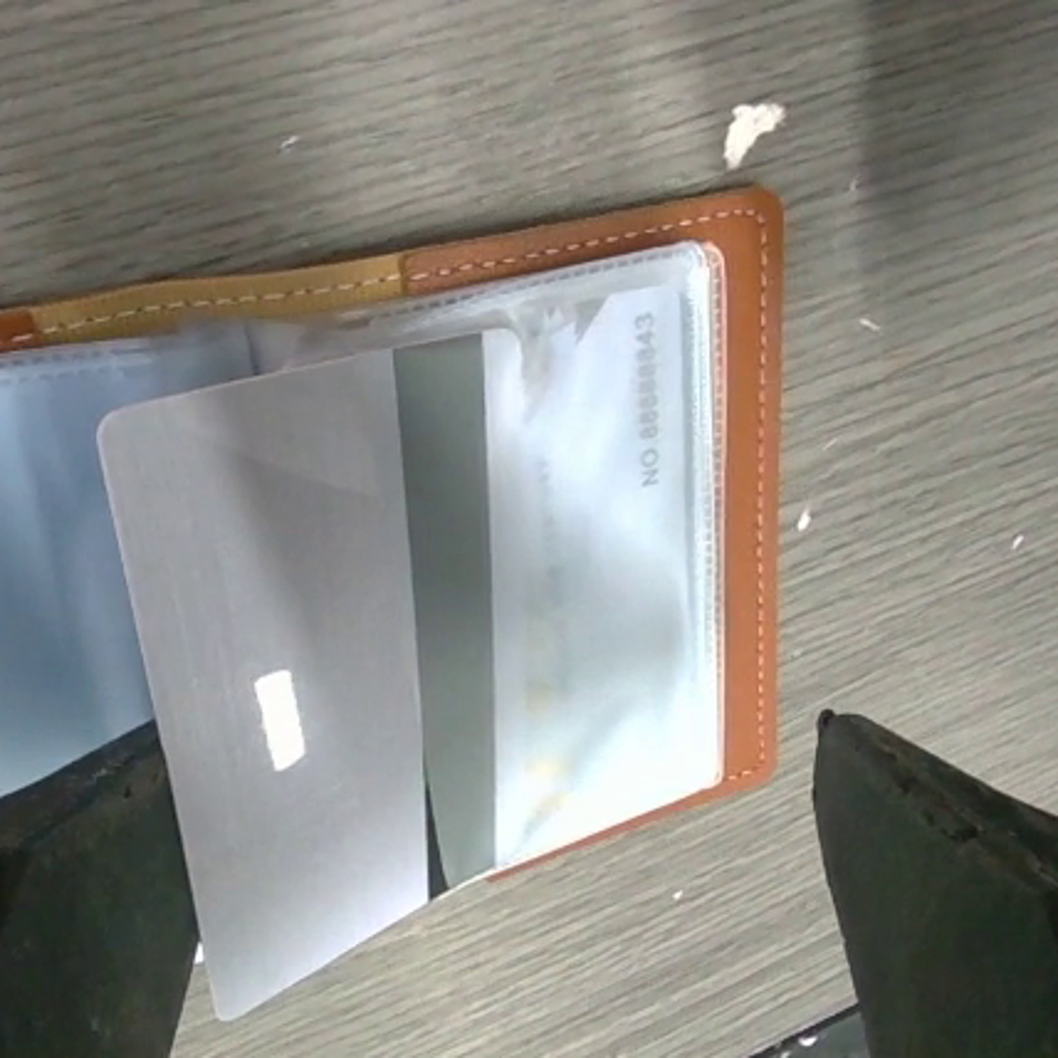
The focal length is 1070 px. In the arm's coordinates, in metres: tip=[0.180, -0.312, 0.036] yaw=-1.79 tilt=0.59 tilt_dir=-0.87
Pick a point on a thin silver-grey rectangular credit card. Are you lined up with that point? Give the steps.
Thin silver-grey rectangular credit card: pixel (280, 718)
Spot straight below the gripper: (501, 705)
Offset right in the picture ≈ -0.033 m
Offset up in the picture ≈ 0.010 m
Picture right, in the arm's axes = (cos(yaw), sin(yaw)) = (cos(-1.79), sin(-1.79)) = (-0.217, -0.976)
Picture up, in the arm's axes = (-sin(yaw), cos(yaw)) = (0.976, -0.217)
Move = offset right × picture right + offset up × picture up = -0.033 × (-0.217, -0.976) + 0.010 × (0.976, -0.217) = (0.017, 0.030) m
Target = tip + move = (0.180, -0.312) + (0.017, 0.030) = (0.197, -0.282) m
Length of the move = √(0.017² + 0.030²) = 0.034 m
Lined up (within 0.02 m)? 0.034 ≥ 0.02, so no
